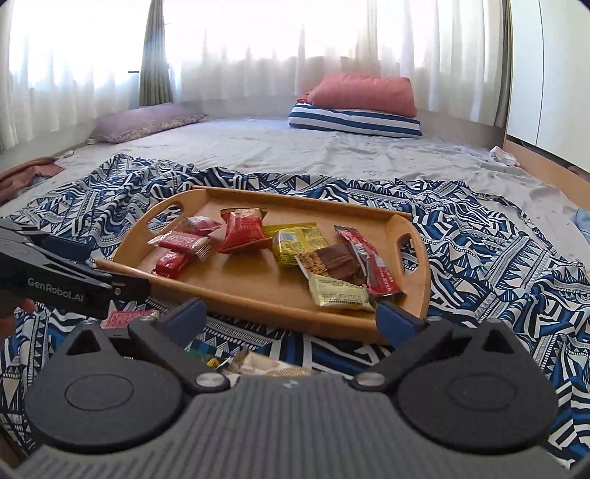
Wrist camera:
camera range to point 128,124 ... 118.0 cm
camera range to point 397,17 ... 112.4 cm
camera range to point 382,425 ... 4.1 cm
camera range to point 389,155 ... 84.0 cm
